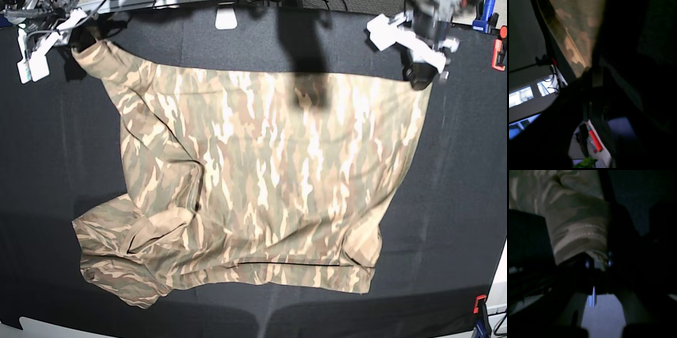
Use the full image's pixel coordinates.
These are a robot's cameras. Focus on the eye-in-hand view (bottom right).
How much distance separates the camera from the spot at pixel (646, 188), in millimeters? 138 millimeters.
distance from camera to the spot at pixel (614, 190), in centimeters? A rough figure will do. 15 centimeters.
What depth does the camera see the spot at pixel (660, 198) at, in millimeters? 135 millimeters.
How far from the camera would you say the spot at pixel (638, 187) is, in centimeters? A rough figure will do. 14 centimeters.
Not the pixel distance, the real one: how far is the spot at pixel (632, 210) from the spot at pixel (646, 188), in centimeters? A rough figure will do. 3 centimeters.
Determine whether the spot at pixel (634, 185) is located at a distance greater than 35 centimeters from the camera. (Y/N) N.
